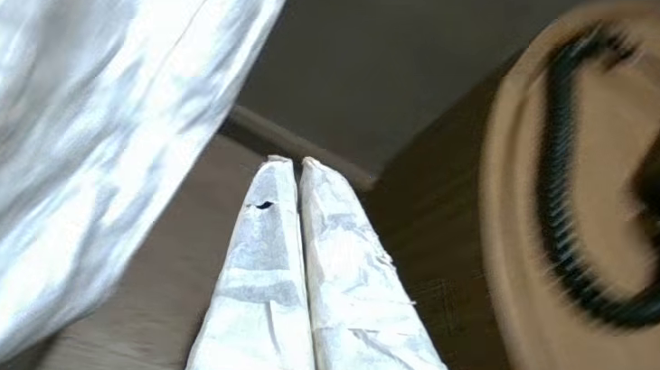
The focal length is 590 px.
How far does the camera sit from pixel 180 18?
0.231 meters

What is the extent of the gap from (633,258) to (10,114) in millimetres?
309

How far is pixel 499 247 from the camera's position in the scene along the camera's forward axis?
292mm

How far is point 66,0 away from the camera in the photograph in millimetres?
179

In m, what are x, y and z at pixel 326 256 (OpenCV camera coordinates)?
(0.000, 0.012, 0.096)

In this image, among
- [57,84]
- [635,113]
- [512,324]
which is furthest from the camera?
[635,113]

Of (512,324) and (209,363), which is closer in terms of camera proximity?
(209,363)

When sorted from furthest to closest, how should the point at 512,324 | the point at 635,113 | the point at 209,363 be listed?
the point at 635,113 > the point at 512,324 > the point at 209,363

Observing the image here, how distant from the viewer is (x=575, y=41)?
1.216 feet

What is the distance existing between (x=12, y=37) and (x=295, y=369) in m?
0.140

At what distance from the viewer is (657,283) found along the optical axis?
1.068 ft

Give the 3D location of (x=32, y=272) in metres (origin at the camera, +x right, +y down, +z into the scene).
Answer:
(-0.108, 0.032, 0.201)

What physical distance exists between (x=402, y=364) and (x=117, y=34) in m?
0.182

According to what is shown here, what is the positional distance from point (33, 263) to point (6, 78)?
2.83 inches

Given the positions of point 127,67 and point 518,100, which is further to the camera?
point 518,100

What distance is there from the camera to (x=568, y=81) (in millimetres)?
355

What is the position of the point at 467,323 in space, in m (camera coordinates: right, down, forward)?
(0.070, 0.071, 0.309)

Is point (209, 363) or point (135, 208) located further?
point (135, 208)

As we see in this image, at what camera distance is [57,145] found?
0.201 meters

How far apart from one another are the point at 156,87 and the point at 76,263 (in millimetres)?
79

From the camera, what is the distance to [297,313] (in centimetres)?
8.5

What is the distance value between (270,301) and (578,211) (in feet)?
0.901

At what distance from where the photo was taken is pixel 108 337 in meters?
0.818
